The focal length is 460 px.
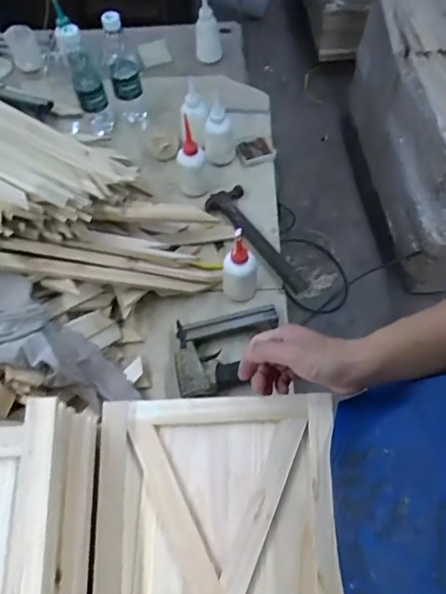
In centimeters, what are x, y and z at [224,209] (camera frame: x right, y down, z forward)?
(0.3, -17.2, 89.9)

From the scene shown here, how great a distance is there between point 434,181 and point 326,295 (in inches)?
19.57

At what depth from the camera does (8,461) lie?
42.2 centimetres

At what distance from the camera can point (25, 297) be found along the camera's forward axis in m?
0.706

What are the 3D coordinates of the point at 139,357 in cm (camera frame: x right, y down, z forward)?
(-13.7, 9.9, 75.8)

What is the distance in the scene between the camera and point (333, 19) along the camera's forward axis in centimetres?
205.2

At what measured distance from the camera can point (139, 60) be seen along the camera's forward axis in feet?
3.974

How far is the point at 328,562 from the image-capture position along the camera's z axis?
0.440 metres

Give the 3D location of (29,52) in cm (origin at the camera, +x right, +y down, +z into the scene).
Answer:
(-48.5, -61.4, 116.5)

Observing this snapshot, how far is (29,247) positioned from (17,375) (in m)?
0.221

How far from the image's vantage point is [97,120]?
1.065 metres

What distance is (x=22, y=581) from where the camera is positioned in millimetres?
386

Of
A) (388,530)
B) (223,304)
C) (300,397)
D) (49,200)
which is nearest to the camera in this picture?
(388,530)

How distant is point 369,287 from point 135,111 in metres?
0.922

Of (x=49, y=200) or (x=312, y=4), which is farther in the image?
(x=312, y=4)

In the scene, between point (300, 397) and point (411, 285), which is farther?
point (411, 285)

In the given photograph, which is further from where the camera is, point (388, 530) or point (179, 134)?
point (179, 134)

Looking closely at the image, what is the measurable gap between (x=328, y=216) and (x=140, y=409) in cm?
139.5

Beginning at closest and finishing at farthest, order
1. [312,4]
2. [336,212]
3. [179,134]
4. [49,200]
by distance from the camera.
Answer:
[49,200] → [179,134] → [336,212] → [312,4]

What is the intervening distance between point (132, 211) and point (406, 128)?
89.2 centimetres

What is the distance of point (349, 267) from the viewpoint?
1.565m

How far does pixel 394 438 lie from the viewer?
1.304ft

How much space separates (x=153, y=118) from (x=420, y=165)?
0.723 m
